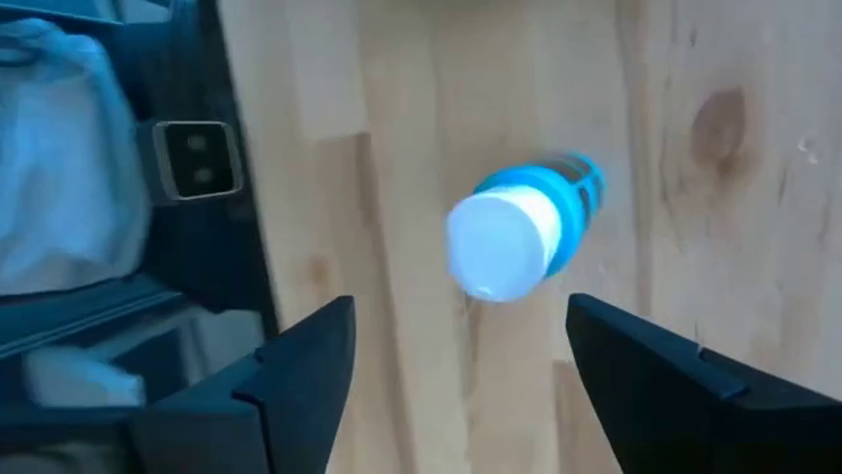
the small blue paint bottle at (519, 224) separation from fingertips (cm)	3
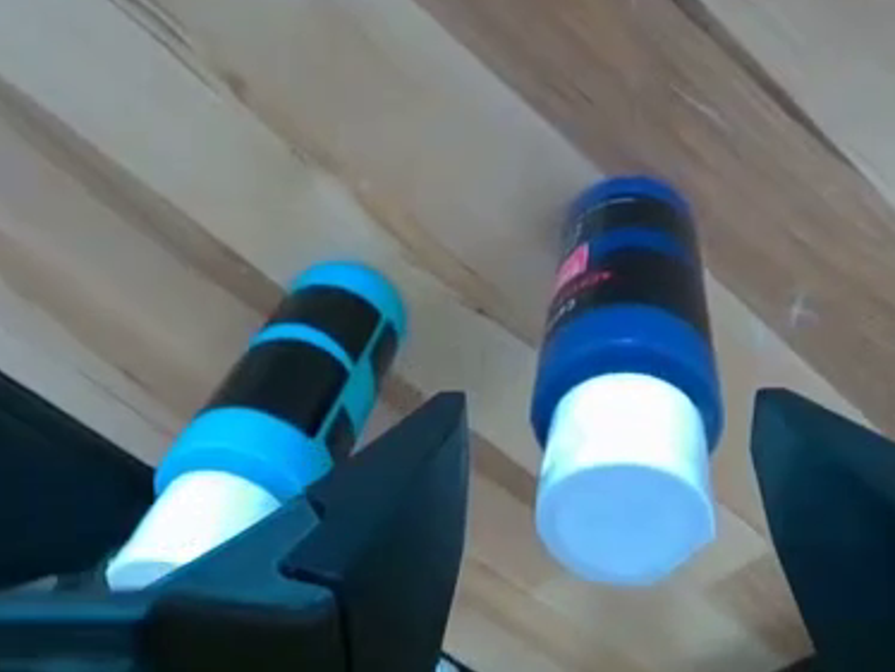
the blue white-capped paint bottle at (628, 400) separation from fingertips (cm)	1
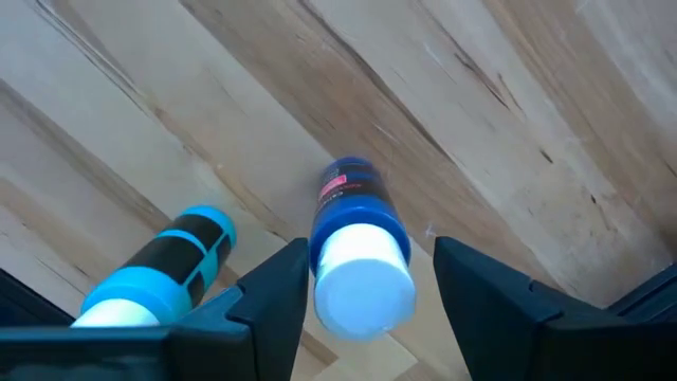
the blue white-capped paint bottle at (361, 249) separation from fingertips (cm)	2
